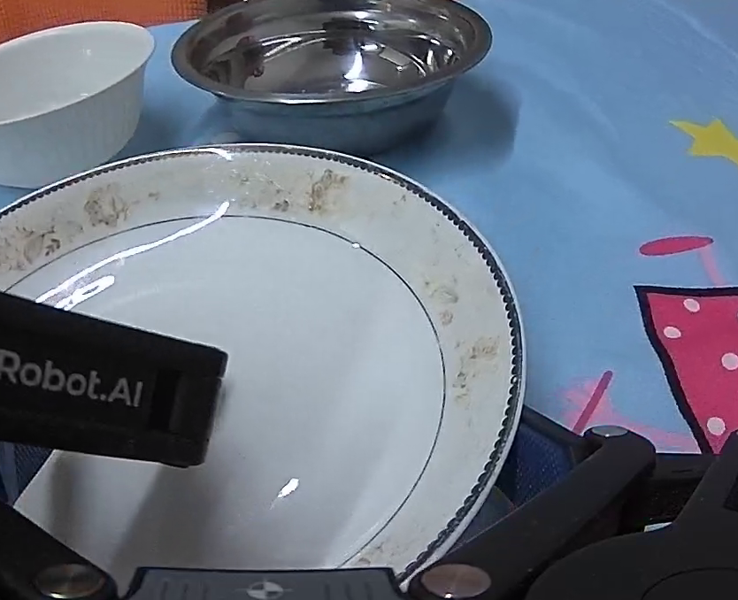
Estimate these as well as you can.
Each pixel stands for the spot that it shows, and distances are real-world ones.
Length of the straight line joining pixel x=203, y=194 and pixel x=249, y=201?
0.015 m
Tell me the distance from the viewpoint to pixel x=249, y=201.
0.199 m
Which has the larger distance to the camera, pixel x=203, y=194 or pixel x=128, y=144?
Pixel x=128, y=144
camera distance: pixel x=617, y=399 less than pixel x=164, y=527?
Nope
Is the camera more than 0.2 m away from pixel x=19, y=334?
Nope
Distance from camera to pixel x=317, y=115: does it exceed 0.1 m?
Yep
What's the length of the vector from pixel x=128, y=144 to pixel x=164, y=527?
0.219 m
